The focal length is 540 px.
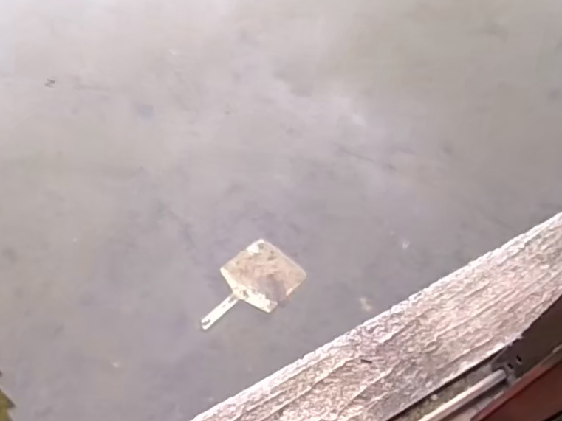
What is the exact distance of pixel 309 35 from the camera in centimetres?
243.1

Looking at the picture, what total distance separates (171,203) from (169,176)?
12.3 cm

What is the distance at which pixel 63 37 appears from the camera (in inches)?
89.29

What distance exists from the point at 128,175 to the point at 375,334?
1501 mm

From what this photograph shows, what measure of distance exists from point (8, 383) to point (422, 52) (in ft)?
6.430

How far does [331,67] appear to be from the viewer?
7.728 feet

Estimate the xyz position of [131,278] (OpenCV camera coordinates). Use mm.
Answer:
(-470, 215, 1653)

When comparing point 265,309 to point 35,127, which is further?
point 35,127

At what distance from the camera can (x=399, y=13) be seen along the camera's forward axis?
2.445 meters

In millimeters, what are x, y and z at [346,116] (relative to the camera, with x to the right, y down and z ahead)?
(239, -339, 2097)

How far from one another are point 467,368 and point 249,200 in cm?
141.6

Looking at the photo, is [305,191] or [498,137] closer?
[305,191]

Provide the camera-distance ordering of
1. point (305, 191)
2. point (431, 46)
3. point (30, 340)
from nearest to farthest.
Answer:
point (30, 340) < point (305, 191) < point (431, 46)

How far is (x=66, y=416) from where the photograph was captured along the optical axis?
4.674ft

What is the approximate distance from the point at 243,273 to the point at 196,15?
1.310m

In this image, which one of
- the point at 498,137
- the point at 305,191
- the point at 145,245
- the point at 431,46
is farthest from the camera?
the point at 431,46

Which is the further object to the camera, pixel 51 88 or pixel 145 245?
pixel 51 88

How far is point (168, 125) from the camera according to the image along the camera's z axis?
2033mm

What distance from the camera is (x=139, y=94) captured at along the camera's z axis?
211.5 cm

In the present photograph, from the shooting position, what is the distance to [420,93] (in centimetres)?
222.4

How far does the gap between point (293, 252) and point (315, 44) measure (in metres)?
1.060

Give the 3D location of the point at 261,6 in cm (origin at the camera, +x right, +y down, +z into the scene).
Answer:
(-8.9, -86.0, 247.1)

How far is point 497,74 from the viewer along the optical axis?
2.216 metres
